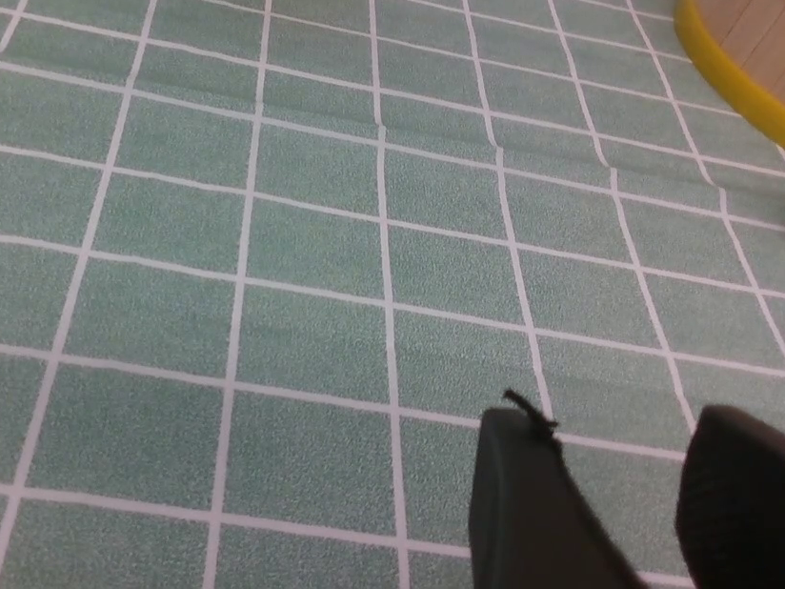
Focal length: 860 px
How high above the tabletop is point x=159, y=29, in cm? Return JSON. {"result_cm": 0.0}
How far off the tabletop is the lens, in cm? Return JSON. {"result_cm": 20.4}
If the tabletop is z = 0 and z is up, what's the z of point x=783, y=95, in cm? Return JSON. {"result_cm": 1.9}
